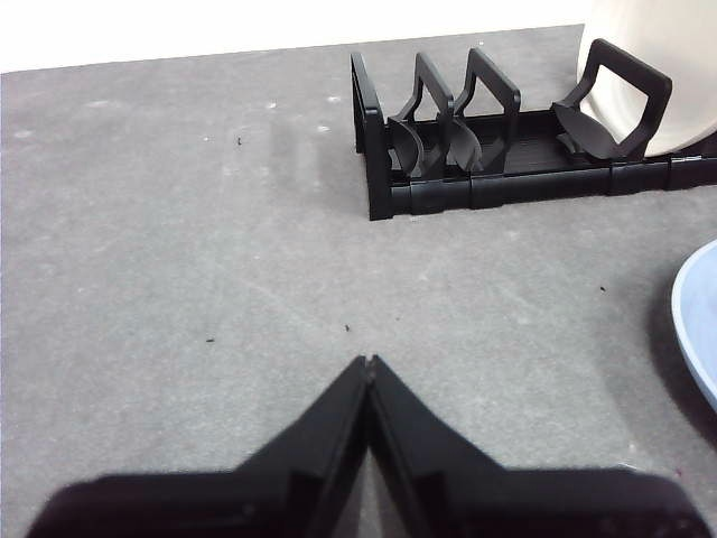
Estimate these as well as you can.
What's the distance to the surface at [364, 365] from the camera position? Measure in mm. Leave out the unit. 128
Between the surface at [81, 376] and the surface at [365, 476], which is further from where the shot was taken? surface at [81, 376]
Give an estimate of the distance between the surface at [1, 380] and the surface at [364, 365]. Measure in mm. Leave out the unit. 225
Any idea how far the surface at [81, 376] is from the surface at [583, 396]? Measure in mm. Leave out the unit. 244
